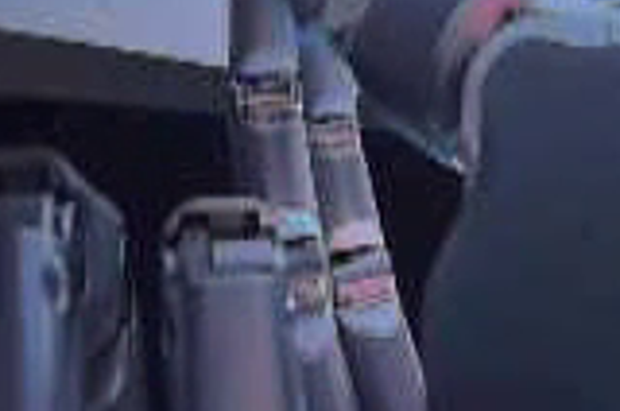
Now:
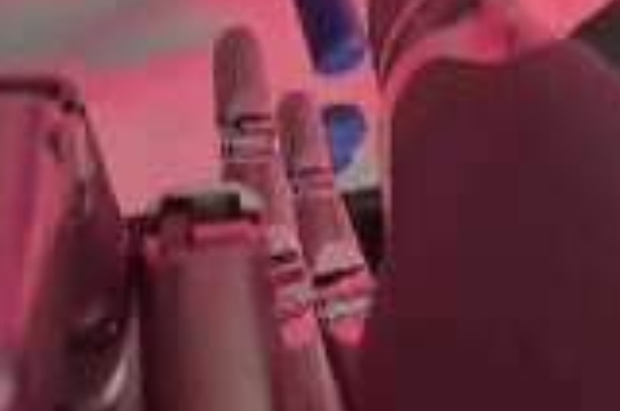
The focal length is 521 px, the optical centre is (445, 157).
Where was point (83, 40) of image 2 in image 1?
out of view
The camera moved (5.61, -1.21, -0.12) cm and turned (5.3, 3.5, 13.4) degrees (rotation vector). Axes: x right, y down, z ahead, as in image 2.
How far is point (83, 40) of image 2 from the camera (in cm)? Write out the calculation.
Match in image 1: out of view, so can't triangulate
Depth by eye: about 14.5 cm
